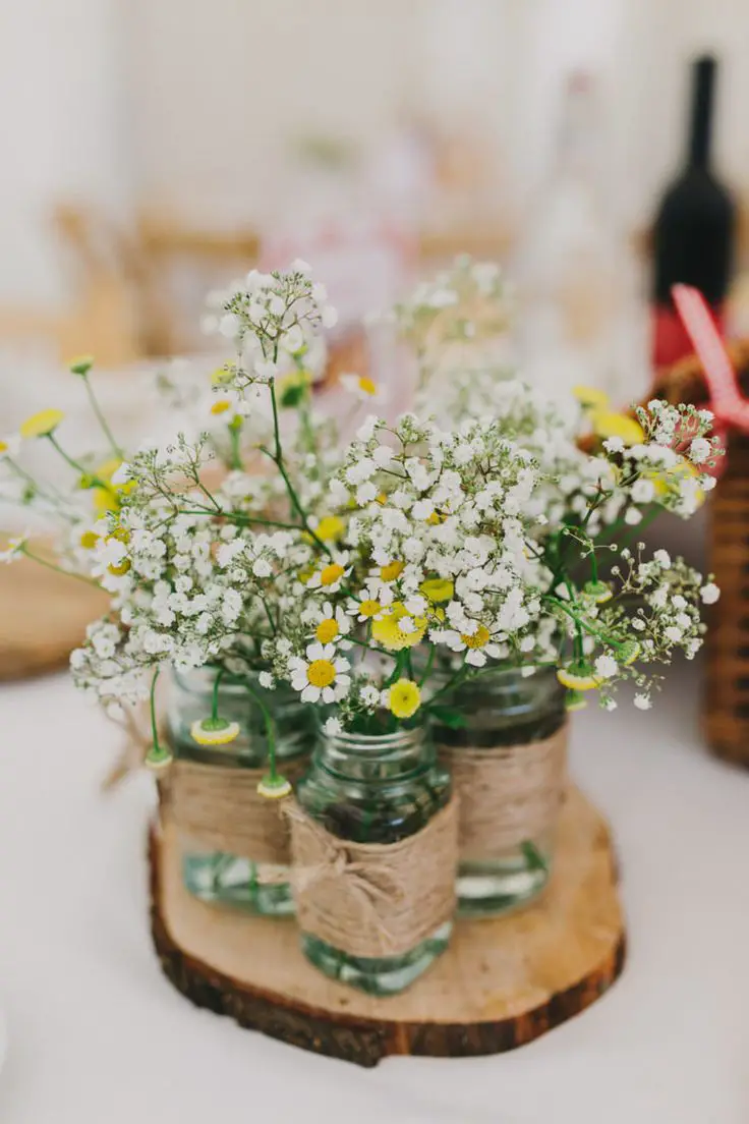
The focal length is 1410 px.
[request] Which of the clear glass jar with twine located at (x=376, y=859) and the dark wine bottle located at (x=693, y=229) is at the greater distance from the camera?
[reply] The dark wine bottle
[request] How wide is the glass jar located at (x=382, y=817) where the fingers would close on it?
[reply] 72 millimetres
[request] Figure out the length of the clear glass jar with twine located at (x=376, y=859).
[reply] 115 millimetres
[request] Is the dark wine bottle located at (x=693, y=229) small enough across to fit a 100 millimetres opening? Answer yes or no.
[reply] Yes
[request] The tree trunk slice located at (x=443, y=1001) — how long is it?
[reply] 213 millimetres
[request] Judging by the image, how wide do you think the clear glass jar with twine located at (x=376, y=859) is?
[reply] 72 millimetres
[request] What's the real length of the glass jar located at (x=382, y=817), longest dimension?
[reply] 115 millimetres
